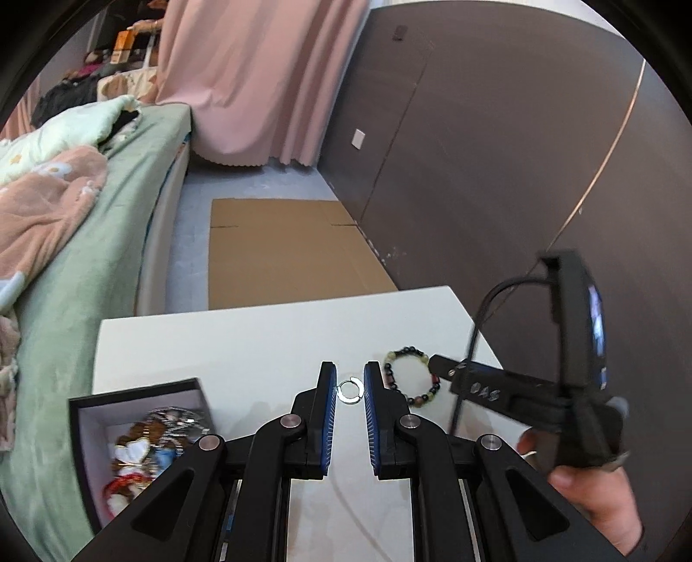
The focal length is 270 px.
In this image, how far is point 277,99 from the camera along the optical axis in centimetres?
102.9

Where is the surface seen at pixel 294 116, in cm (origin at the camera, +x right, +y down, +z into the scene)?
(-29.2, -100.8, 118.5)

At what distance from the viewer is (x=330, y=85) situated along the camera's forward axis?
3.598 ft

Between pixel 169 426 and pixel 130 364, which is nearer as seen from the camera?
pixel 169 426

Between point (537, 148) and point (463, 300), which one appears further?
point (463, 300)

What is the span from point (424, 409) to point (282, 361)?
0.142 m

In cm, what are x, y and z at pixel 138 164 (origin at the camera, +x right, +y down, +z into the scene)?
(-45.5, -29.5, 38.4)

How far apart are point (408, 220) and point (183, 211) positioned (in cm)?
96.7

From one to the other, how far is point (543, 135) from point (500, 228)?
11.43 inches

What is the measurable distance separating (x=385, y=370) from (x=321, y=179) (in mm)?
1514

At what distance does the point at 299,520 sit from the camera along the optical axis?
0.143 meters

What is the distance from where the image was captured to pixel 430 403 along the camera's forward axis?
242mm

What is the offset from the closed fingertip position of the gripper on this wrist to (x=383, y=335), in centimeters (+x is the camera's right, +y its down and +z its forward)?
(3.8, 0.2, 15.1)

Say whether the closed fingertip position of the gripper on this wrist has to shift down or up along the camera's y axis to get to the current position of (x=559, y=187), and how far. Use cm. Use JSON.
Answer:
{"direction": "up", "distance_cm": 29.9}

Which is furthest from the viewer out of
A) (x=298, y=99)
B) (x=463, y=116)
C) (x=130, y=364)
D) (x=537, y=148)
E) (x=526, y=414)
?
(x=298, y=99)

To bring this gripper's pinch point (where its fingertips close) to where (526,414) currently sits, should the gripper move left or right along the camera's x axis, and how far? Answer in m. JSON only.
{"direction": "right", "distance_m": 0.096}

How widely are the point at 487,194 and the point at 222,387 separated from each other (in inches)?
29.35

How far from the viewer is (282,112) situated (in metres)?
1.135

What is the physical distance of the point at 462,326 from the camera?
32.4cm

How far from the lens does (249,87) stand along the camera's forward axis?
94.0 cm

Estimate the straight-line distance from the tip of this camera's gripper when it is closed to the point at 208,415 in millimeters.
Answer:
89

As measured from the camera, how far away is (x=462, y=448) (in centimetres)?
6.7

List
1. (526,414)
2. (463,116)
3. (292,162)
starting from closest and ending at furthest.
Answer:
(526,414), (463,116), (292,162)

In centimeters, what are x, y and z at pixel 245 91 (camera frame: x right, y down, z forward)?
(-51.4, -105.1, 94.9)

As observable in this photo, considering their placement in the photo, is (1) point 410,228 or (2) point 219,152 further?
(2) point 219,152

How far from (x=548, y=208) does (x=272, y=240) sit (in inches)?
37.35

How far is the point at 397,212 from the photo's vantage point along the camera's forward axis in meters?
0.978
